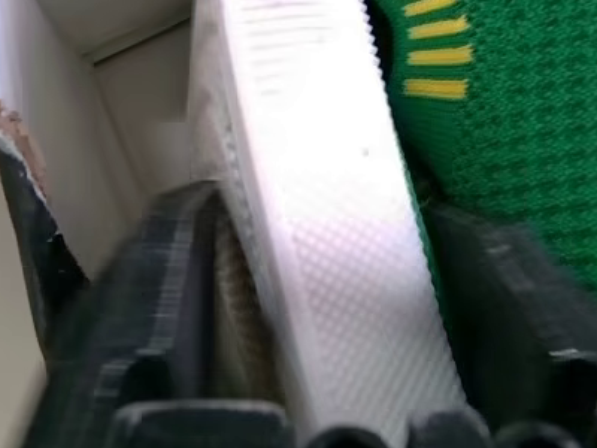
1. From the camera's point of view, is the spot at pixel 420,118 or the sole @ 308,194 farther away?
the spot at pixel 420,118
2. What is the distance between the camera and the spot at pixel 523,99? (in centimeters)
about 9 cm
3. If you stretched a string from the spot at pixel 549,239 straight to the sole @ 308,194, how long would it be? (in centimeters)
about 4 cm
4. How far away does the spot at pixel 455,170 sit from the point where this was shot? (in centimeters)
about 10 cm
